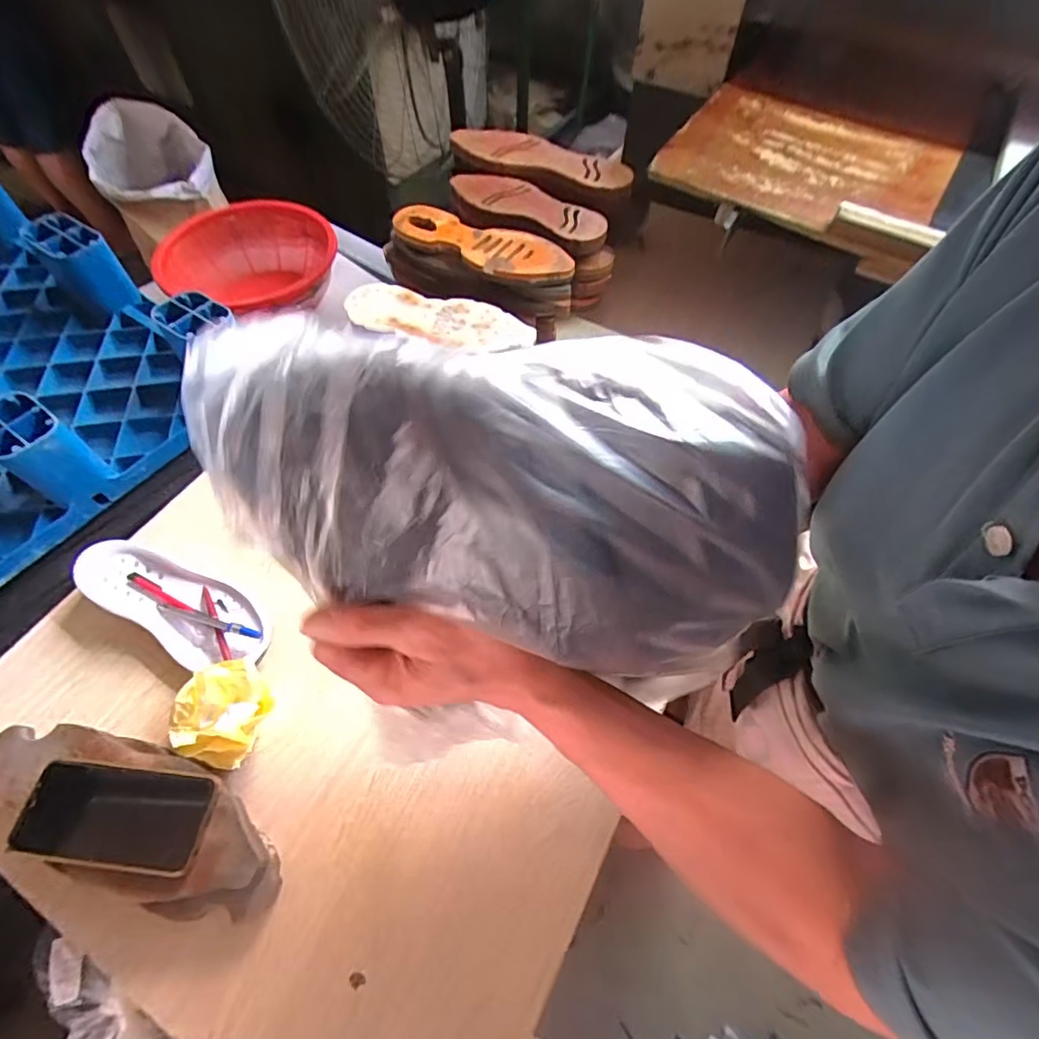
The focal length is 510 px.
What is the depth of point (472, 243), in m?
0.735
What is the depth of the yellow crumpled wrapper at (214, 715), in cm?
53.6
